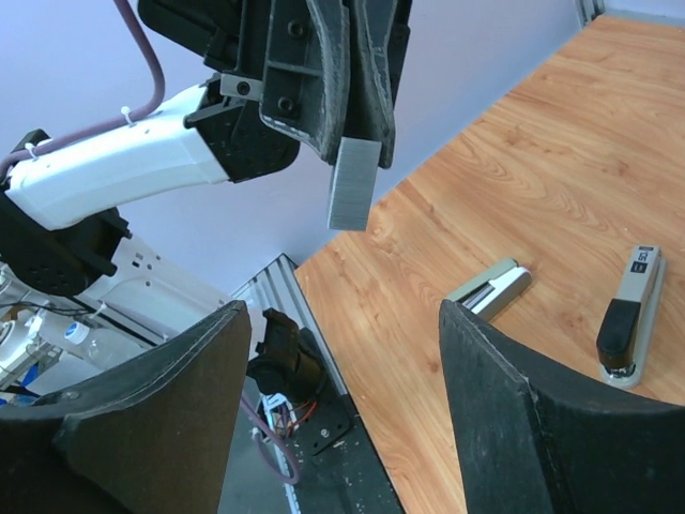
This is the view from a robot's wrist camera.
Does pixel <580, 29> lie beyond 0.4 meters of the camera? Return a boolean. true
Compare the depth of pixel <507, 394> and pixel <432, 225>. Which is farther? pixel <432, 225>
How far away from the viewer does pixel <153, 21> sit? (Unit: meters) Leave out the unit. 0.264
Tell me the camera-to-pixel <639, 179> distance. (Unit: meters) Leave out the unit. 0.563
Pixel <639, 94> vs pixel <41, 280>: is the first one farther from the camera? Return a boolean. true
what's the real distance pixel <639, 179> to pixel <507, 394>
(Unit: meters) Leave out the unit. 0.602
